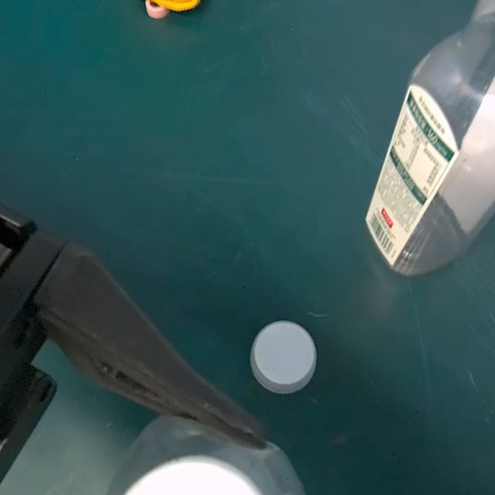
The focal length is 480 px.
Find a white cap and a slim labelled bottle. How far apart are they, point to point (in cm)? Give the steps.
White cap: at (282, 349), depth ≈ 30.1 cm
Slim labelled bottle: at (478, 121), depth ≈ 21.8 cm
Gap across the image ≈ 13.2 cm
Depth gap = 30.1 − 21.8 = 8.3 cm
Total distance = √(gap across the image² + depth gap²) = √(13.2² + 8.3²) = 15.6 cm
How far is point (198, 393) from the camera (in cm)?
13.8
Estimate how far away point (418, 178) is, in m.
0.26
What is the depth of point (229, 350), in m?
0.31
